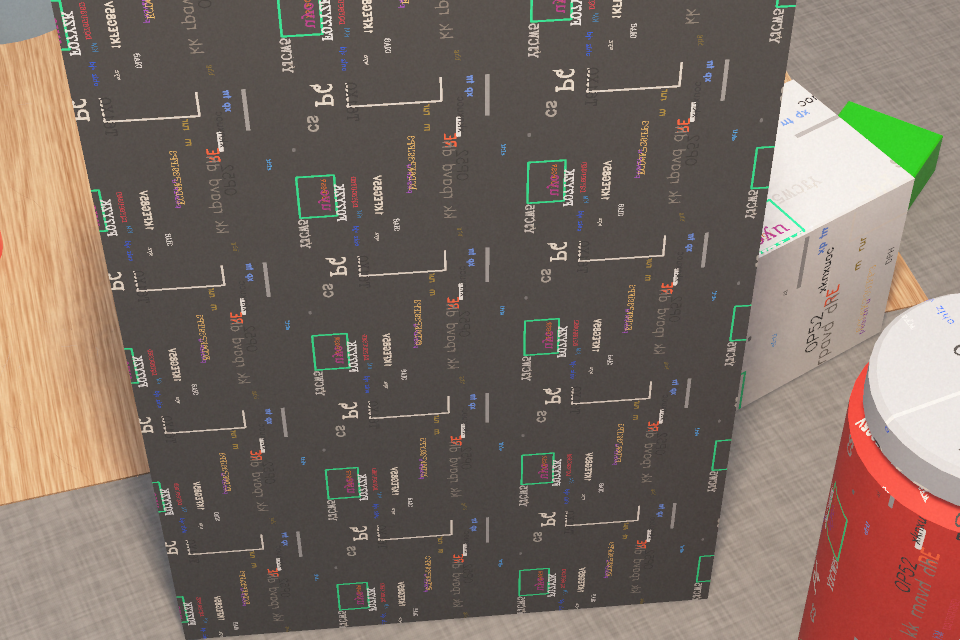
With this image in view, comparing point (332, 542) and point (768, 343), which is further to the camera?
point (768, 343)

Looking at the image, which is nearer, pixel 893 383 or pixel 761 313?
pixel 893 383

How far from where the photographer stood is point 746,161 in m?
0.505

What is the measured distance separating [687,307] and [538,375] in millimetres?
50

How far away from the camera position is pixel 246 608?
63.5 centimetres

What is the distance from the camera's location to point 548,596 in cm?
64.6

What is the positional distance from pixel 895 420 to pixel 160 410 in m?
0.213

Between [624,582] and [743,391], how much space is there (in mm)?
102

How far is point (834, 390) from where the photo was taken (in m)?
0.723

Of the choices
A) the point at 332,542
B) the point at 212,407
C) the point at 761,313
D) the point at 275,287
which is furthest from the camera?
the point at 761,313

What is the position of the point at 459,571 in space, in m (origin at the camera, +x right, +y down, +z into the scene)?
(-0.007, 0.085, 0.631)

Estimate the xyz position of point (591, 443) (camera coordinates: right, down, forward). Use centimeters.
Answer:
(3.5, 3.9, 58.7)

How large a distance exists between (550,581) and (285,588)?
0.295 feet

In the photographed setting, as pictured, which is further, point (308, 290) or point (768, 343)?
point (768, 343)

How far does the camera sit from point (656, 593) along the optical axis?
651mm

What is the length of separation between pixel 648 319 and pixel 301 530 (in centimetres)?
14.0

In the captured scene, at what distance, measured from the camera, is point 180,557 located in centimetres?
61.1

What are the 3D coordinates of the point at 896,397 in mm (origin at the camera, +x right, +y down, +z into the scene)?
(116, 22, 522)

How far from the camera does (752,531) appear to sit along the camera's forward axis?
0.677 m

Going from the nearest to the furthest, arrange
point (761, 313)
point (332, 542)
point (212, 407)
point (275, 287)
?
point (275, 287) → point (212, 407) → point (332, 542) → point (761, 313)

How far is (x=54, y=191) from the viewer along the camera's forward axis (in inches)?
31.50

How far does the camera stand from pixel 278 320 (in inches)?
21.02

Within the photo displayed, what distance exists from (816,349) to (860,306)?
2.3cm
